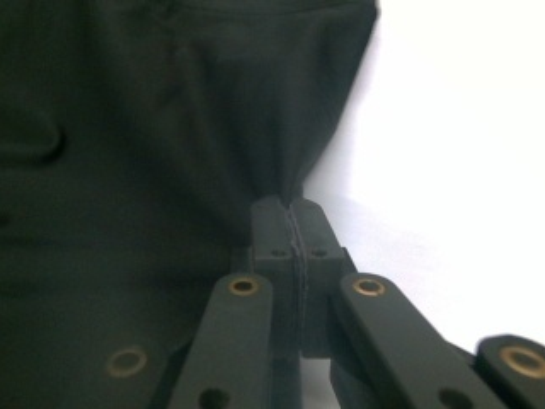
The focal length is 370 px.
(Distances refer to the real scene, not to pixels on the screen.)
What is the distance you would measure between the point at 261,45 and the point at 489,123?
97 mm

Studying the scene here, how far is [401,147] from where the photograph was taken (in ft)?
0.472

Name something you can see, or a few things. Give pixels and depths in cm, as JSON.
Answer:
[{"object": "dark cloth", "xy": [103, 154], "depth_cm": 15.8}]

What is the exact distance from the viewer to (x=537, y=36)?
0.530 feet

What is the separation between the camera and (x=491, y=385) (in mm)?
53

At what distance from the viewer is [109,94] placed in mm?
162

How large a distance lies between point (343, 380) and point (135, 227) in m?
0.095

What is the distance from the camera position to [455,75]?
0.510 ft

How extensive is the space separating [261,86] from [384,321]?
111 mm

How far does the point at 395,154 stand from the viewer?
14.3cm

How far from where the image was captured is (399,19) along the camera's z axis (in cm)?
16.9

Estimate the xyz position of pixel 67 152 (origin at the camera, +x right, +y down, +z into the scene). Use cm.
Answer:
(-9.2, -2.3, 16.0)

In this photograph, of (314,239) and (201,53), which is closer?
(314,239)

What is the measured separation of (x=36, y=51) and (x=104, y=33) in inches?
1.56

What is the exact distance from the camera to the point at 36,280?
0.127 meters

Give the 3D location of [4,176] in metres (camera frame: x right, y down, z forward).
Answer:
(-0.119, -0.012, 0.156)

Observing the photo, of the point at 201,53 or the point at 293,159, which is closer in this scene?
the point at 293,159

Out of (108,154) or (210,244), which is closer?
(210,244)
